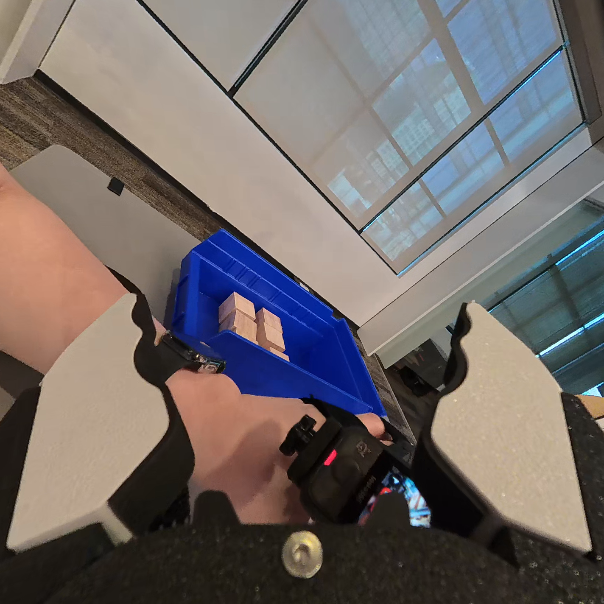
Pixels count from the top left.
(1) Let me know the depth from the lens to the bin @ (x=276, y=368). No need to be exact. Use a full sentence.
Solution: The z-distance from the camera to the bin @ (x=276, y=368) is 0.37 m.
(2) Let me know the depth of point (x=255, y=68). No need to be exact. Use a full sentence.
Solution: The z-distance from the camera to point (x=255, y=68) is 2.40 m.
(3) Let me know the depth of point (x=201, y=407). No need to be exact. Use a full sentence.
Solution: The z-distance from the camera to point (x=201, y=407) is 0.21 m.
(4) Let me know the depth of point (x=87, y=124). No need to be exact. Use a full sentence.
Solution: The z-distance from the camera to point (x=87, y=124) is 2.27 m.
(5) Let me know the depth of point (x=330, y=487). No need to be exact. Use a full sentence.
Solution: The z-distance from the camera to point (x=330, y=487) is 0.14 m.
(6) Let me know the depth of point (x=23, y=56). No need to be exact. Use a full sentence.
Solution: The z-distance from the camera to point (x=23, y=56) is 1.89 m.
